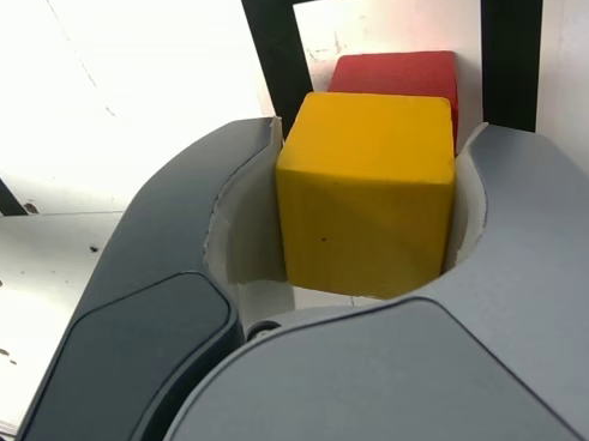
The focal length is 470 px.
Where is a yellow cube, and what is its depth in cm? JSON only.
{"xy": [364, 174], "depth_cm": 10.1}
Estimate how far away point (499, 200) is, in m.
0.078
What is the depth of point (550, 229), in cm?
7.1
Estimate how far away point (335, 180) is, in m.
0.103
